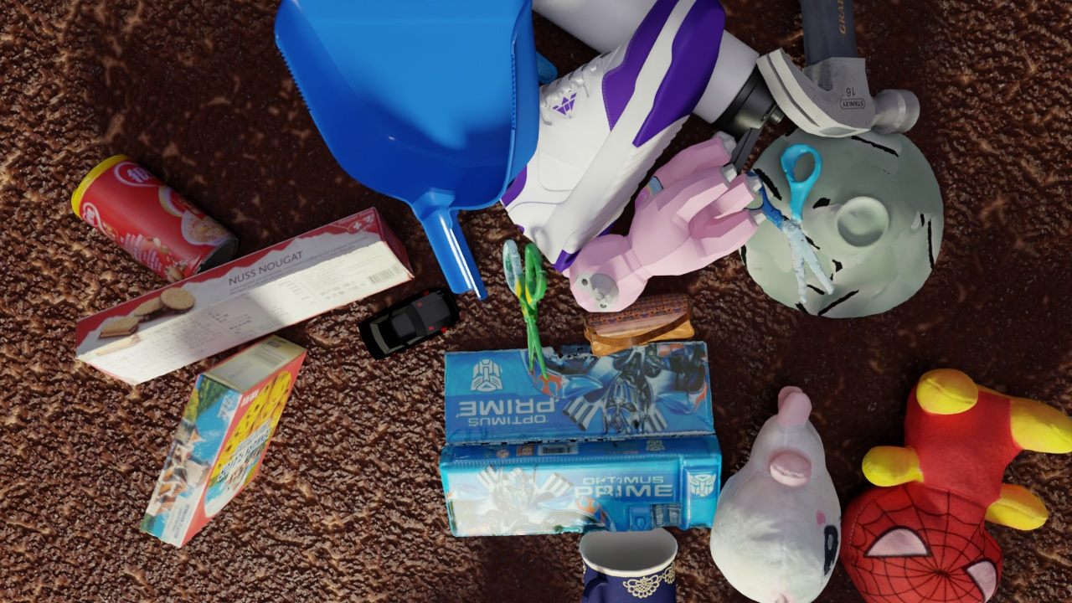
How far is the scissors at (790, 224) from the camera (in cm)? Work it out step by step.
Opposite edges: (787, 147), (801, 304)
Actual size parallel to the image plane ≈ 12.5 cm
Size in the image = √((801 − 787)² + (304 − 147)²) = 158 px
Focal length ≈ 770 px
Distance = focal length × actual size ÷ size in the image = 770 × 12.5 ÷ 158 = 60.9 cm
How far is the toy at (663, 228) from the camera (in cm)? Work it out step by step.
Opposite edges: (584, 310), (735, 170)
Actual size parallel to the image plane ≈ 16.0 cm
Size in the image = √((735 − 584)² + (310 − 170)²) = 206 px
Distance = focal length × actual size ÷ size in the image = 770 × 16.0 ÷ 206 = 59.8 cm
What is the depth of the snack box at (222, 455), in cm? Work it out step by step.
Opposite edges: (264, 339), (178, 547)
Actual size parallel to the image plane ≈ 19.3 cm
Size in the image = √((264 − 178)² + (547 − 339)²) = 225 px
Distance = focal length × actual size ÷ size in the image = 770 × 19.3 ÷ 225 = 66.0 cm
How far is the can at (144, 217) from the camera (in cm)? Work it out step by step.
Opposite edges: (88, 172), (217, 266)
Actual size parallel to the image plane ≈ 13.9 cm
Size in the image = √((217 − 88)² + (266 − 172)²) = 160 px
Distance = focal length × actual size ÷ size in the image = 770 × 13.9 ÷ 160 = 66.9 cm
